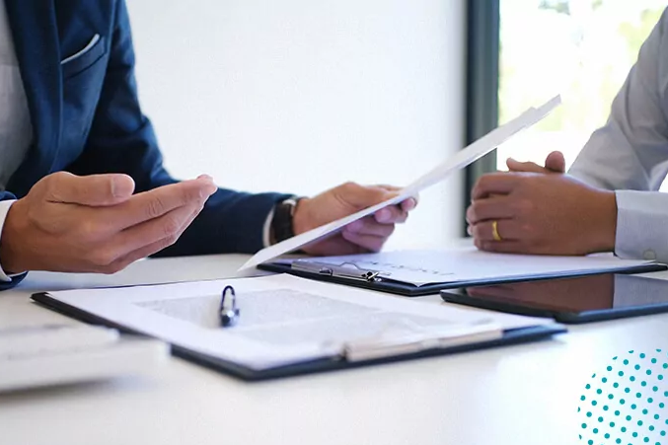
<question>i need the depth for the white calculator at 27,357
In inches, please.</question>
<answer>Depth: 27.7 inches.</answer>
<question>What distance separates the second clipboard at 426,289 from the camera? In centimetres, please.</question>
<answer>Depth: 103.1 centimetres.</answer>
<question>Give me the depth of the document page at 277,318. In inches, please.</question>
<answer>The camera is 34.3 inches from the document page at 277,318.</answer>
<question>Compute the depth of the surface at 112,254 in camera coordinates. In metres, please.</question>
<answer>Close to 1.063 metres.</answer>
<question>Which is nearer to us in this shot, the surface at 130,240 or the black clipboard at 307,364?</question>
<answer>Closer: the black clipboard at 307,364</answer>
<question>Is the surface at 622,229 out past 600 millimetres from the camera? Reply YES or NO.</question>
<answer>YES.</answer>
